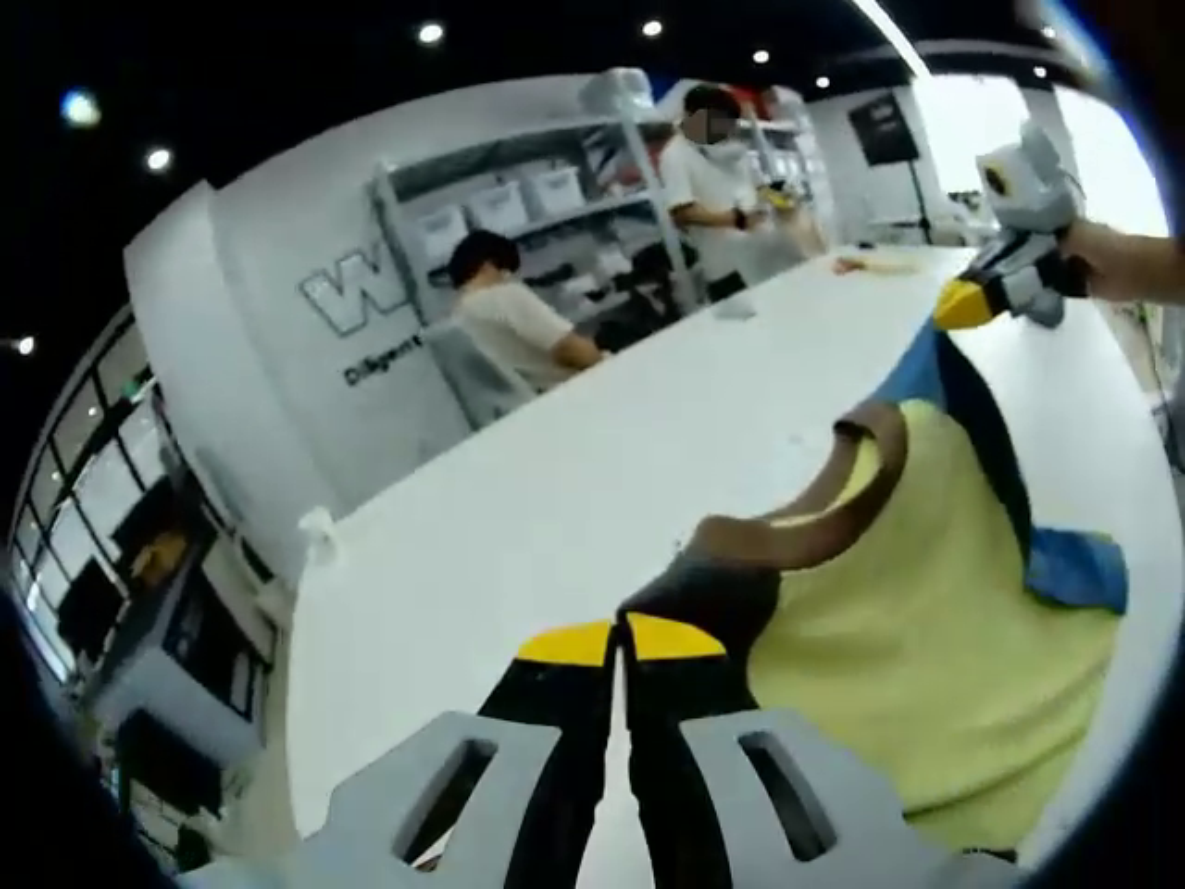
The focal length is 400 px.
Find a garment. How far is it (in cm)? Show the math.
Pixel: (504, 315)
Edges: (496, 361), (544, 302)
Apparent size = √((544 - 496)² + (361 - 302)²) = 76 px
Real size ≈ 21.6 cm
Distance from the camera = focal length × real size / apparent size = 400 × 21.6 / 76 = 113.7 cm
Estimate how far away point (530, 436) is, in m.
0.720
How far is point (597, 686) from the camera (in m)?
0.074
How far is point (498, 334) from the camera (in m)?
1.059
